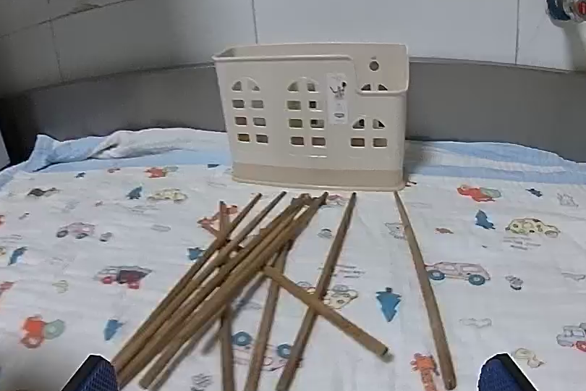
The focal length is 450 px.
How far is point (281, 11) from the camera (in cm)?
51.2
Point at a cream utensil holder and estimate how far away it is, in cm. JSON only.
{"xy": [312, 122], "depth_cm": 43.6}
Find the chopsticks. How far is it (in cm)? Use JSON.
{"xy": [242, 274], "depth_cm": 34.3}
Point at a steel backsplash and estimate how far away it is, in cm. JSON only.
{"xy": [512, 103], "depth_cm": 49.0}
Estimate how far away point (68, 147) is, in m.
0.62
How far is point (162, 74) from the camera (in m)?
0.56
